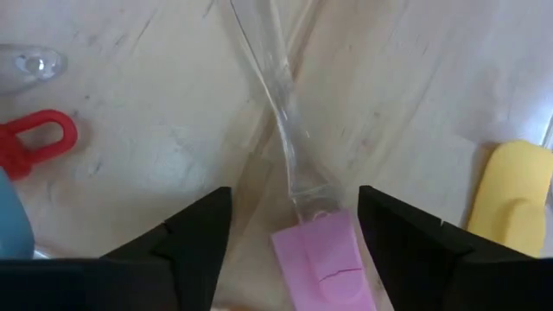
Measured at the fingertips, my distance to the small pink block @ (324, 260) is 3 centimeters.
